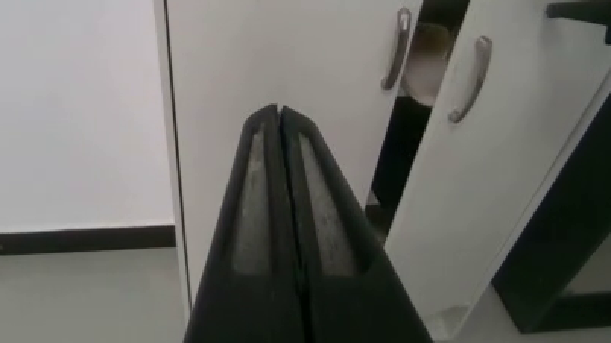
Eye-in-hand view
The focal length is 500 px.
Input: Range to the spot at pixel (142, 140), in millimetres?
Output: Close to 884 millimetres.
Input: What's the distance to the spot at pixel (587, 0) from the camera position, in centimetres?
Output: Looks like 46.9 centimetres.
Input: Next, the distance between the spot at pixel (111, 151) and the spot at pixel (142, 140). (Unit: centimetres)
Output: About 6.3 centimetres.
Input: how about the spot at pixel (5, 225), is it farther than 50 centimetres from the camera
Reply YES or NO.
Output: YES
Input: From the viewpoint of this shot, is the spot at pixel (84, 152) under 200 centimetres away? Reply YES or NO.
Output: YES
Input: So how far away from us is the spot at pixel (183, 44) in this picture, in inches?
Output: 17.7 inches.
